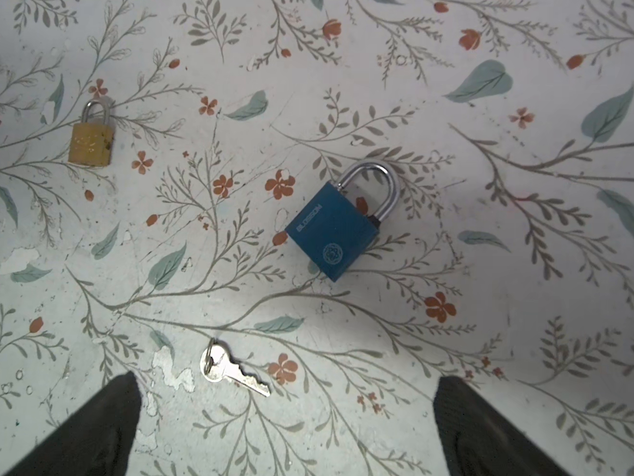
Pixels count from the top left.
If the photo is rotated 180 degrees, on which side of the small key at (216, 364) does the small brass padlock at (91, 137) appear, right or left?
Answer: right
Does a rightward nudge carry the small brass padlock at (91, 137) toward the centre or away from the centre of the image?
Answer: toward the centre
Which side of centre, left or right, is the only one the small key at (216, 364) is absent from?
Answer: right
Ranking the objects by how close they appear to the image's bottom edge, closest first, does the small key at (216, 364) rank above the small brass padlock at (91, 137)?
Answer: yes
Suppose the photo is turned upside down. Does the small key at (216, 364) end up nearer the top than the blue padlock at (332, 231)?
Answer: yes
